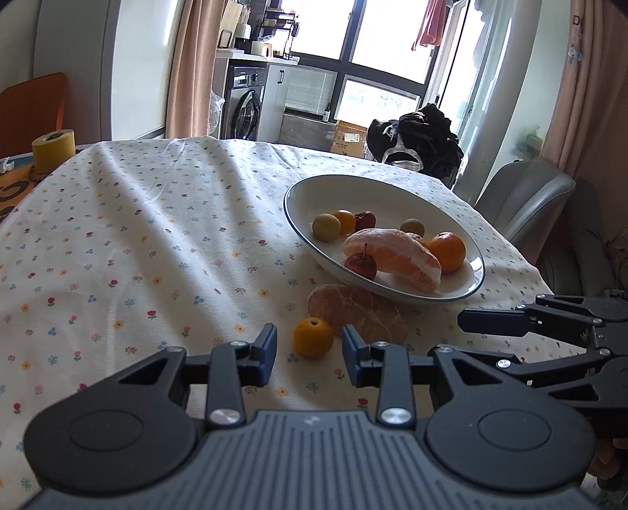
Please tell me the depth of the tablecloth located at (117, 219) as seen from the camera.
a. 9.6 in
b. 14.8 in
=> a
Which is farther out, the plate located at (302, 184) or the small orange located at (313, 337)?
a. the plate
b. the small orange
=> a
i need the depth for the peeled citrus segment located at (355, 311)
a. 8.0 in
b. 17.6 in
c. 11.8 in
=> a
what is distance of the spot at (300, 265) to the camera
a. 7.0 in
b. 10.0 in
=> b
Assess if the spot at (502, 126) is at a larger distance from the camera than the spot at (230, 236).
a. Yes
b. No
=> a
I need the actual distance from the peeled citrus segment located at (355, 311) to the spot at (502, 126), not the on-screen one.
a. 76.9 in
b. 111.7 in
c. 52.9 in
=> c
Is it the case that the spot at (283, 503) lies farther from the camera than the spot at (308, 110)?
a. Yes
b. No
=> b
